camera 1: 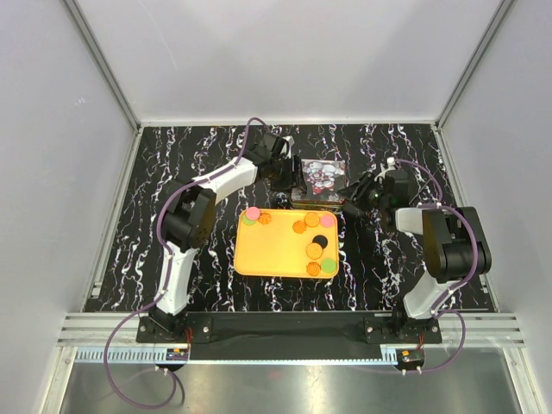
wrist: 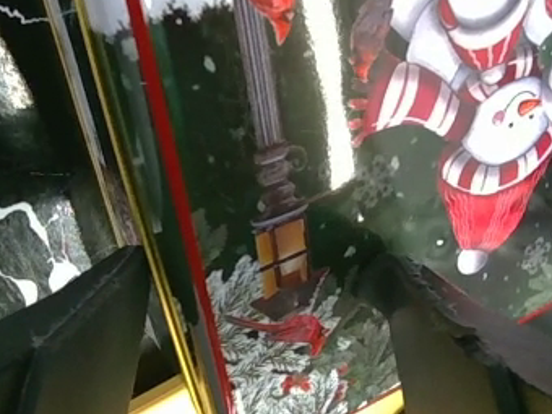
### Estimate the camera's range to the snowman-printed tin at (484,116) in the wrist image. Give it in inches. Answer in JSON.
{"value_in": 5.8}

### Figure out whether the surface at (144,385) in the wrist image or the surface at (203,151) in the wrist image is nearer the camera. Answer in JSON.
{"value": "surface at (203,151) in the wrist image"}

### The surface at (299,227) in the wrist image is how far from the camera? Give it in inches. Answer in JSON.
{"value_in": 5.2}

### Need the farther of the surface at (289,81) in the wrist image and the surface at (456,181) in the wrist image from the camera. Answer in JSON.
{"value": "surface at (456,181) in the wrist image"}

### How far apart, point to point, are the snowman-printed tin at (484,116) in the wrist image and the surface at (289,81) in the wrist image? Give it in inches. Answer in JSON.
{"value_in": 2.2}

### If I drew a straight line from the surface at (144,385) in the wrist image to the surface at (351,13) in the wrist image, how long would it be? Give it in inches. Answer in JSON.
{"value_in": 5.2}

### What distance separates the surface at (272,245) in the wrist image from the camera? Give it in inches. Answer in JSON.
{"value_in": 5.1}

